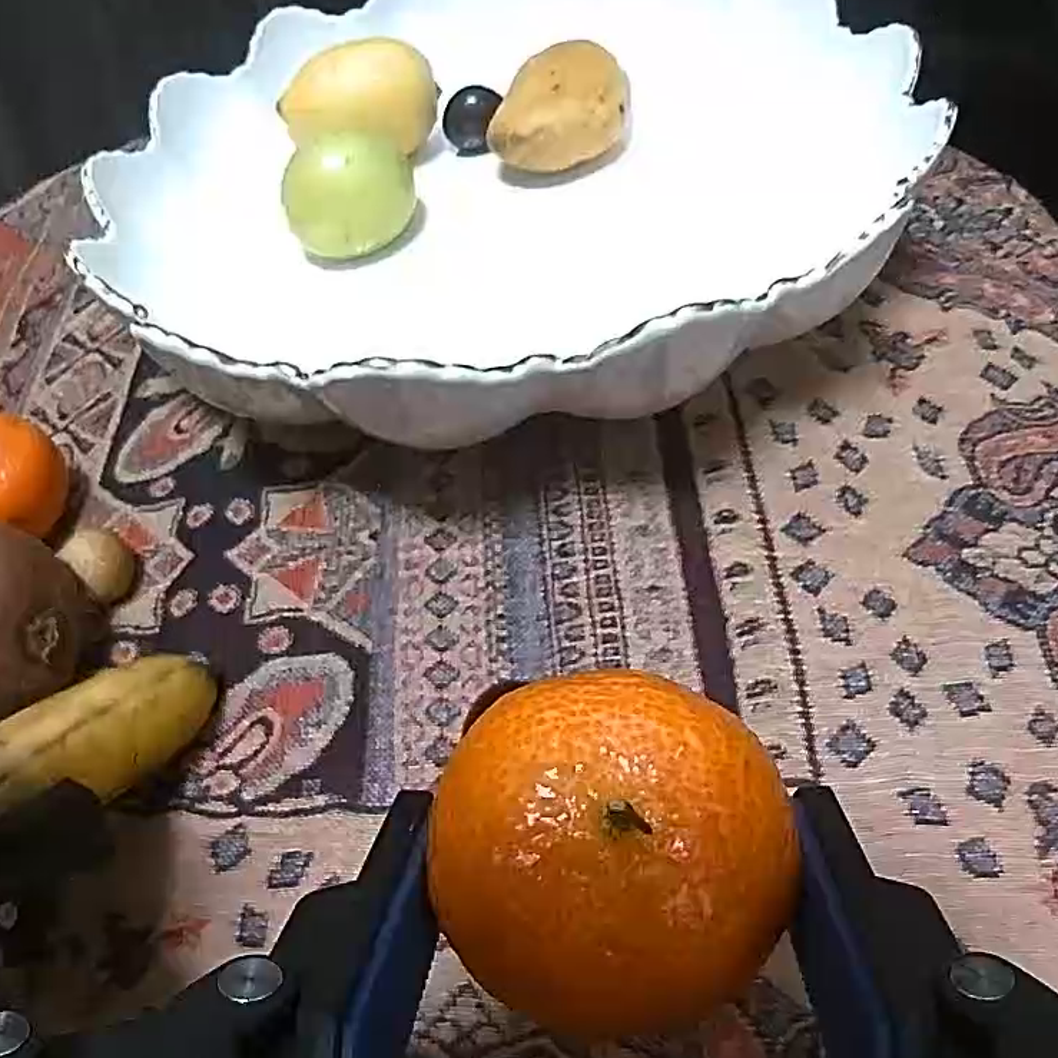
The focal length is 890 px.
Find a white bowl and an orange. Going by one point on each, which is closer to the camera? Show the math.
White bowl: pixel (753, 202), depth ≈ 28.9 cm
Orange: pixel (610, 822), depth ≈ 9.3 cm
Compare the depths: 9.3 < 28.9
Answer: orange
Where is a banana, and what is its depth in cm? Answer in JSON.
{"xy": [125, 719], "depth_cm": 17.5}
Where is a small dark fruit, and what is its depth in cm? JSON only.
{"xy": [474, 105], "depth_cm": 30.9}
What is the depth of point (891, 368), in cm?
25.8
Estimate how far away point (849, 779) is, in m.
0.188
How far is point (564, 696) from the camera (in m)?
0.106
